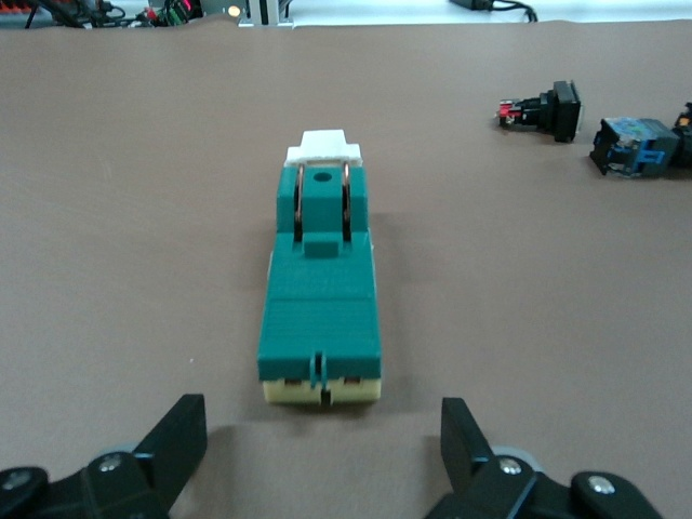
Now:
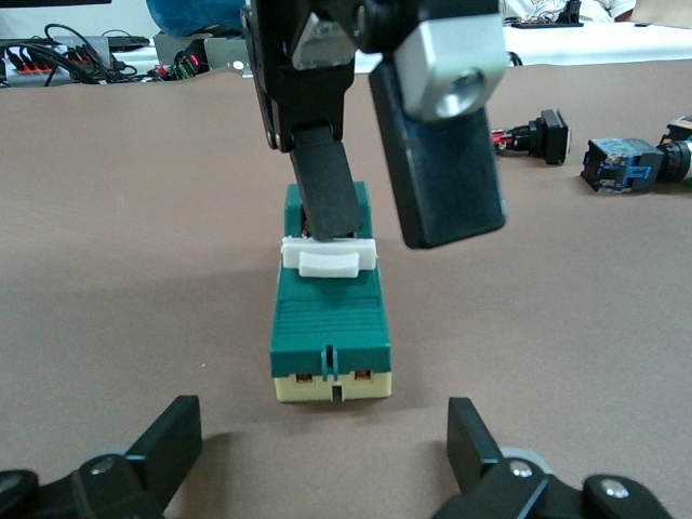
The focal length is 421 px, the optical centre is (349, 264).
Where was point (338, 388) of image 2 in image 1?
[327, 394]
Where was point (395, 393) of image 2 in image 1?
[385, 395]
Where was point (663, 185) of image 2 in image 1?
[675, 171]
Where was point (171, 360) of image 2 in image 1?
[159, 352]
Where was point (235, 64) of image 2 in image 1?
[230, 10]
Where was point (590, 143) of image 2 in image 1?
[603, 122]
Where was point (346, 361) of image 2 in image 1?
[335, 368]
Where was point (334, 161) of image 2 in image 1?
moved
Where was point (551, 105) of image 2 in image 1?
[565, 74]
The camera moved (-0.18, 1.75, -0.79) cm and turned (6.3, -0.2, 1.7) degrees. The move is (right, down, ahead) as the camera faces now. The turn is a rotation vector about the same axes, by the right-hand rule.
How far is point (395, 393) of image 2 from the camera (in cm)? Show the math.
Match in image 1: (385, 395)
Lens distortion: small
With the camera's turn undone = (385, 395) rotated by (-6.3, 0.2, -1.7) degrees = (393, 447)
Disparity in y = 447 - 393 = 54 px
Pixels from centre = 447 - 264 = 183 px
Depth = (focal length * move down - pixels from centre * move ahead) / disparity = (421 * 1.75 - 183 * (-0.79)) / 54 = (736.75 - (-144.57)) / 54 = 881.32 / 54 = 16.3 cm
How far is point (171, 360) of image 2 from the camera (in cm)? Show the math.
Match in image 1: (159, 352)
Lens distortion: small
With the camera's turn undone = (159, 352) rotated by (-6.3, 0.2, -1.7) degrees = (158, 407)
Disparity in y = 407 - 360 = 47 px
Pixels from centre = 407 - 264 = 143 px
Depth = (focal length * move down - pixels from centre * move ahead) / disparity = (421 * 1.75 - 143 * (-0.79)) / 47 = (736.75 - (-112.97)) / 47 = 849.72 / 47 = 18.1 cm
